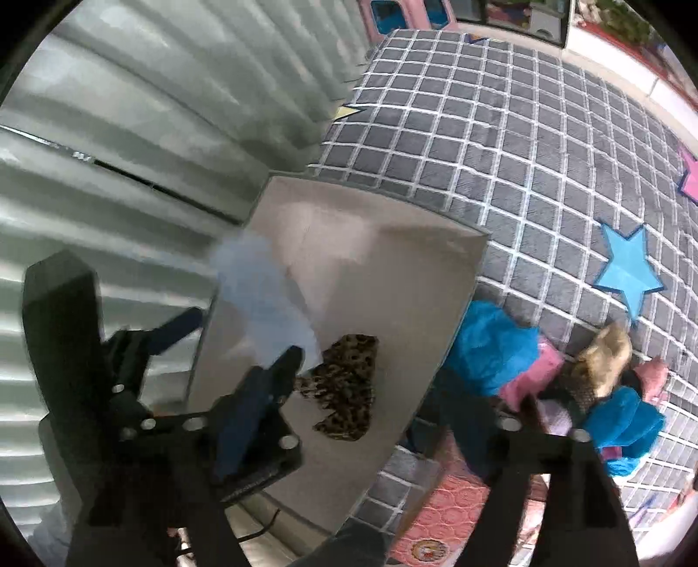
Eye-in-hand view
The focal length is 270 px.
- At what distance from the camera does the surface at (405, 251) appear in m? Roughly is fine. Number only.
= 0.27
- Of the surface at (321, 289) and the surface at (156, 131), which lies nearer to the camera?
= surface at (321, 289)
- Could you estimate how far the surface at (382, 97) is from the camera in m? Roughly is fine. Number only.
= 0.31
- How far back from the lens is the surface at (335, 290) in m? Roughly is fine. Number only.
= 0.29
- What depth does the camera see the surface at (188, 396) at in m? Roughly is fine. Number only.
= 0.24
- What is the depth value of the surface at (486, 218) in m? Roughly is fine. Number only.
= 0.25
